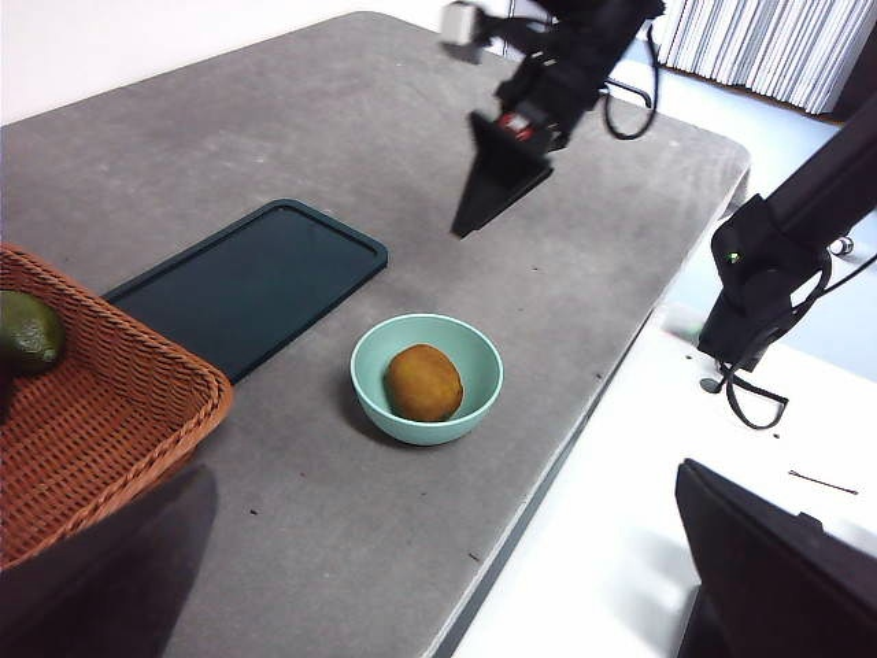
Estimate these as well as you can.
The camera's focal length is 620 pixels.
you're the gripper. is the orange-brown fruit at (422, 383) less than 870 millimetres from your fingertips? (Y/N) Y
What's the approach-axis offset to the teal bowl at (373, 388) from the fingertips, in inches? around 14.1 inches
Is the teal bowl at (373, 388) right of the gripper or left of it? left
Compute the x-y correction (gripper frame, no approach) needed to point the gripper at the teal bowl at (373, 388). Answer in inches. 2.5 inches to the left, 6.1 inches down
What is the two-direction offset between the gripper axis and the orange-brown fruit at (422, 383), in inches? 0.9 inches to the left, 5.5 inches down
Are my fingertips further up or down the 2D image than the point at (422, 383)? down
